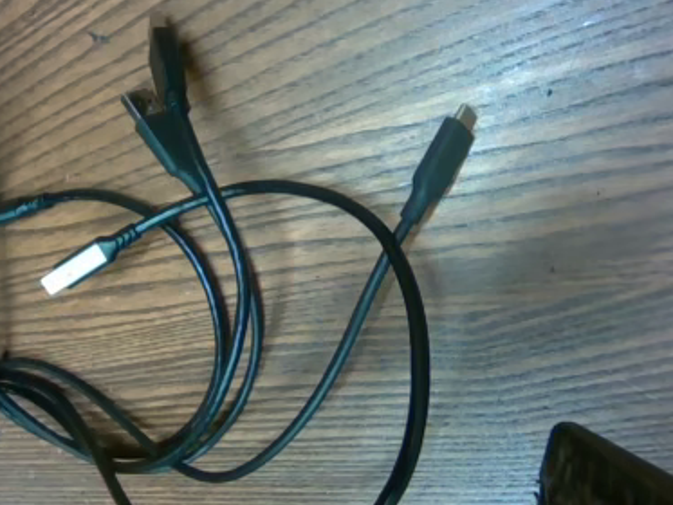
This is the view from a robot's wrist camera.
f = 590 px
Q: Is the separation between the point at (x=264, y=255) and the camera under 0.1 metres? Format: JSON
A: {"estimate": false}
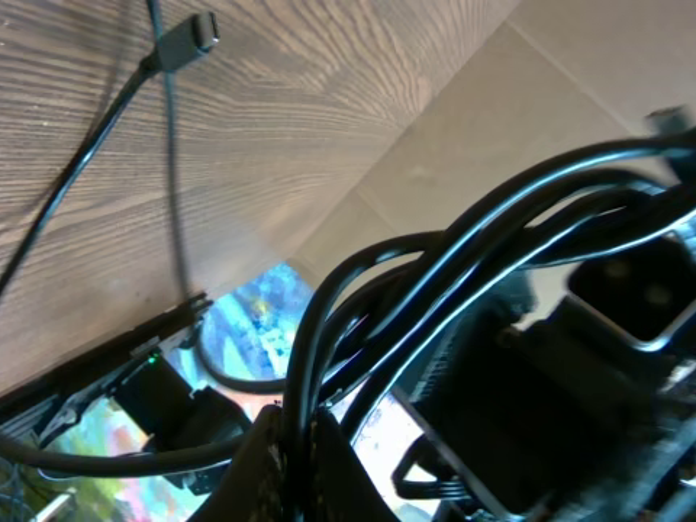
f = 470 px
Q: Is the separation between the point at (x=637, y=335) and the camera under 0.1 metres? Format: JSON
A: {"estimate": false}
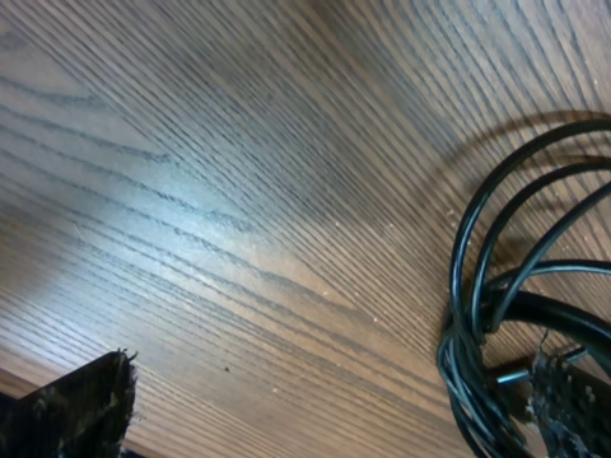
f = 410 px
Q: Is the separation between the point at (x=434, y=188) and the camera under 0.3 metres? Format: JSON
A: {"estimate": true}
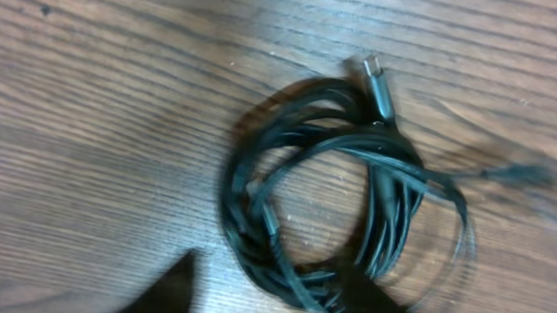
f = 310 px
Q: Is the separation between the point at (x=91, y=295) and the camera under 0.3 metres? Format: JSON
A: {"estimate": true}
